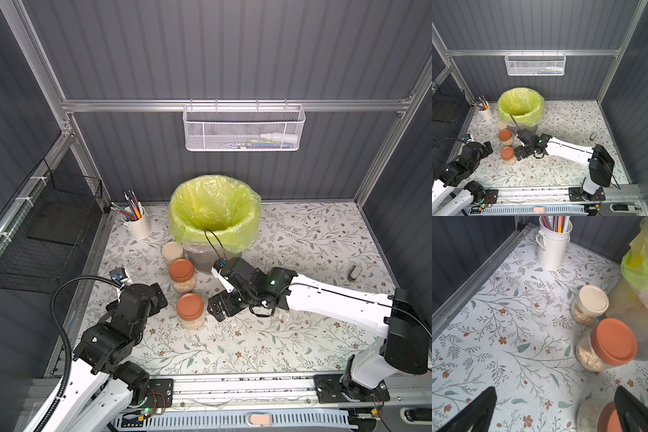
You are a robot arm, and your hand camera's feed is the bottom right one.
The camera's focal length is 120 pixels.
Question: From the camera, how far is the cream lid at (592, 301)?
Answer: about 295 mm

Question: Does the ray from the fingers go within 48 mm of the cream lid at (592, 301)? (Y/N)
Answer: N

